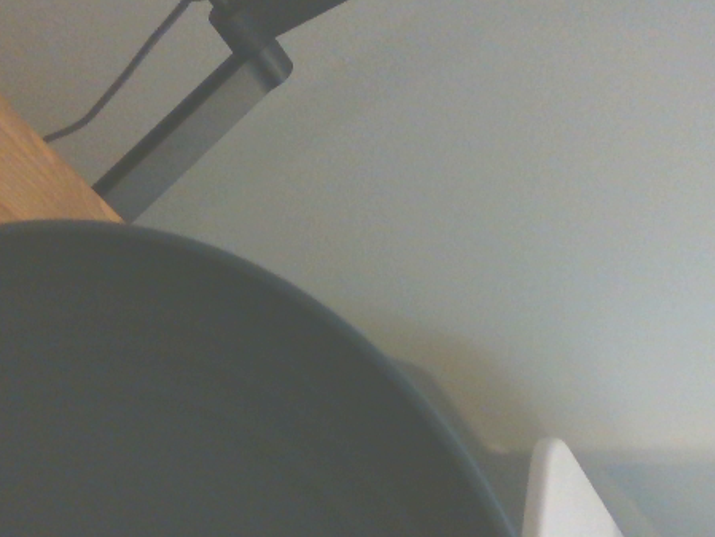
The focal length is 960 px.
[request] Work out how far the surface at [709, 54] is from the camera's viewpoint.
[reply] It's roughly 0.689 m from the lens.
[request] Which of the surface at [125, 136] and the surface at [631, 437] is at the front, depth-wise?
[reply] It looks like the surface at [125, 136] is nearer.
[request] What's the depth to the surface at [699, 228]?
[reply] I'd say 0.820 m.
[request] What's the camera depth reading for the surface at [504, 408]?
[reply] It's 1.101 m away.
